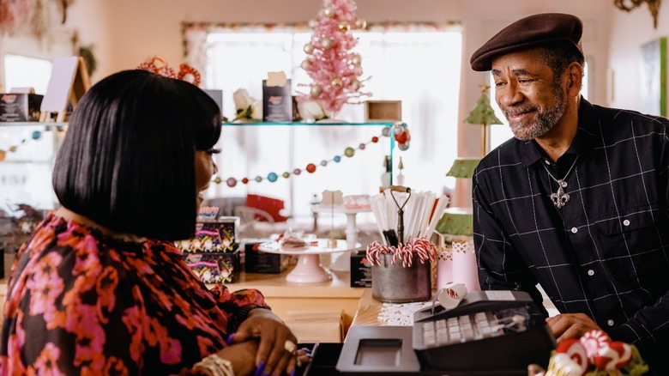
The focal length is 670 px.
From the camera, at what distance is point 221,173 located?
21.3 ft

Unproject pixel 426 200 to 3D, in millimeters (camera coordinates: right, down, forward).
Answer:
(274, 37, 2006)

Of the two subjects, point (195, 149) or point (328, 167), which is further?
point (328, 167)

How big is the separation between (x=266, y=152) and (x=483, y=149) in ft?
4.86

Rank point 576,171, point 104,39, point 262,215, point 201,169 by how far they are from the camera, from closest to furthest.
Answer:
point 201,169 < point 576,171 < point 262,215 < point 104,39

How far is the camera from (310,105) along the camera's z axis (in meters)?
2.49

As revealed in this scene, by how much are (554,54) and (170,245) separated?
3.10ft

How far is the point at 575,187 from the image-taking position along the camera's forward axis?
1.56 meters

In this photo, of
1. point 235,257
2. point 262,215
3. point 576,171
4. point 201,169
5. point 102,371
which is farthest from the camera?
point 262,215

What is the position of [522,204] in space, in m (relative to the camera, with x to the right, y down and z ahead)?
(0.45, 0.04, 1.62)

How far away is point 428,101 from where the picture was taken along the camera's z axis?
6.60 m

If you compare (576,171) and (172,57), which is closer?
(576,171)

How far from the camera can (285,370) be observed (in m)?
1.04

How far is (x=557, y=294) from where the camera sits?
156cm

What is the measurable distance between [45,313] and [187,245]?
4.84ft

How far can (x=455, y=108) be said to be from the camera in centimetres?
659

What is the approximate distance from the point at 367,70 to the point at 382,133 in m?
4.28

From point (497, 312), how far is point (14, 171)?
229cm

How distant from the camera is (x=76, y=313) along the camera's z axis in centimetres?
83

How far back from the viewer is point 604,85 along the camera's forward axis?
635 centimetres

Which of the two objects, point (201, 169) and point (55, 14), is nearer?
point (201, 169)

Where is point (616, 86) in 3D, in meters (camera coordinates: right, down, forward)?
(2.50, -0.90, 5.99)

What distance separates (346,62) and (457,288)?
211 cm
